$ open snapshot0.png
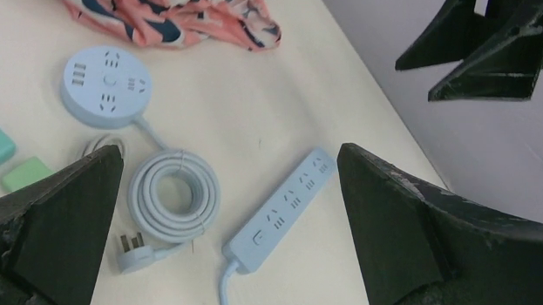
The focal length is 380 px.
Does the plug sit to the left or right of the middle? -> Left
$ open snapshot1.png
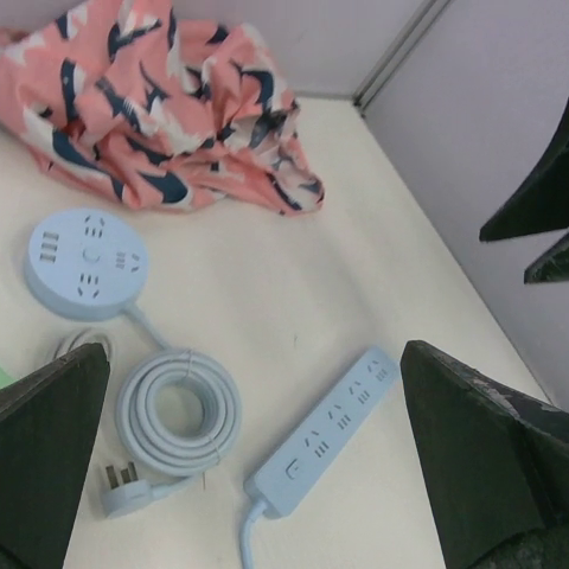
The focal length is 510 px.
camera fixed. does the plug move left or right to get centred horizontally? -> Right
